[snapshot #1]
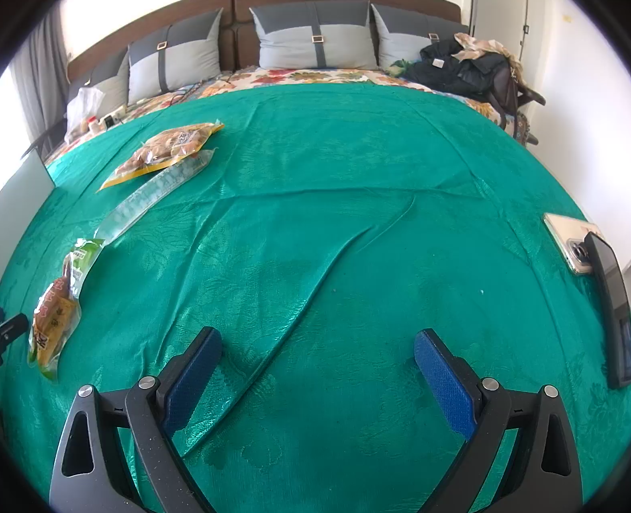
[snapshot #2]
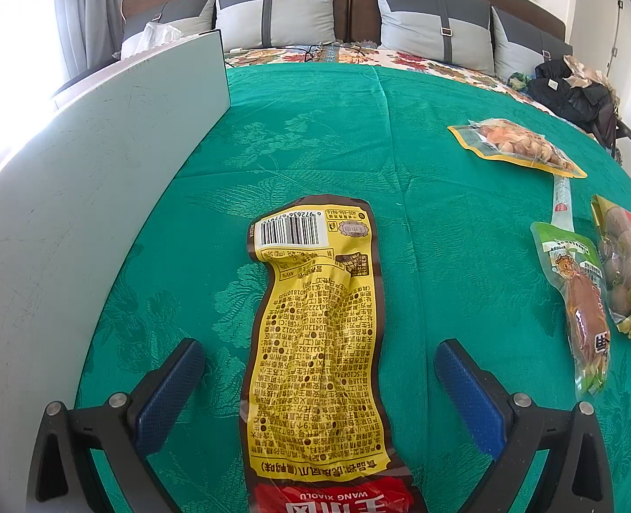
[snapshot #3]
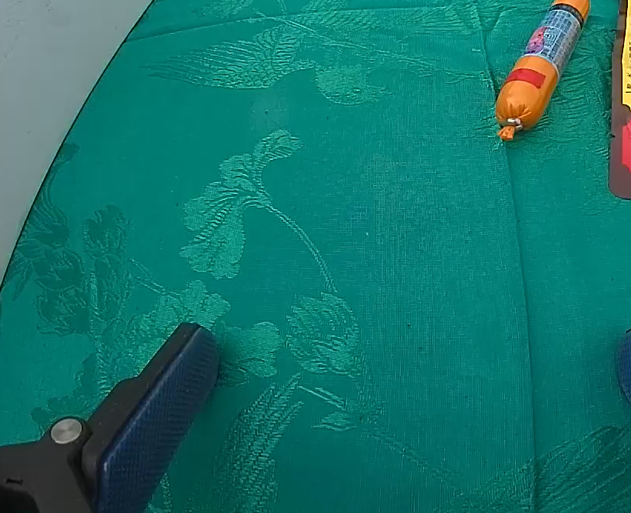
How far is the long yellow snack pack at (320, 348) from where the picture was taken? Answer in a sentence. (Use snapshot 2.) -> It's about 3.8 in away.
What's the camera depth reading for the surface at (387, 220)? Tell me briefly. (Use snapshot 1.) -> Maybe 6.3 in.
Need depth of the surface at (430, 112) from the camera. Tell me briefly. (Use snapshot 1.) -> Somewhere near 12.5 in.
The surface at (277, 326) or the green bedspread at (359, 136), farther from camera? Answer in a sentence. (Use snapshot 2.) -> The green bedspread at (359, 136), it's more distant.
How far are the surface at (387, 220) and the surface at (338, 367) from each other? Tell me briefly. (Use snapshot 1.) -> Around 3.9 in, point to point.
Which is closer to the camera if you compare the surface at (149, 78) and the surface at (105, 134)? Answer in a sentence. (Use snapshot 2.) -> That's the surface at (105, 134).
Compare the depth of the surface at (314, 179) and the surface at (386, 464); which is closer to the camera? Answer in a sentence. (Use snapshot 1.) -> The surface at (386, 464) is closer.
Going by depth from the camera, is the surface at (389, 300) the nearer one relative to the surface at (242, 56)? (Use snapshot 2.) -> Yep
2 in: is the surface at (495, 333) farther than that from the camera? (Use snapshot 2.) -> Yep
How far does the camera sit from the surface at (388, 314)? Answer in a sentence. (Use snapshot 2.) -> It's 4.7 in away.
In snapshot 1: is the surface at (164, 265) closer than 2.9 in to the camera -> Nope
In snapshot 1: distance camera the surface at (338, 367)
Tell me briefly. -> Roughly 4.1 in.
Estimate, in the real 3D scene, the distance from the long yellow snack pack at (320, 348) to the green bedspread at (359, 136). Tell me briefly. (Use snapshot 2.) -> Best guess: 7.4 in.
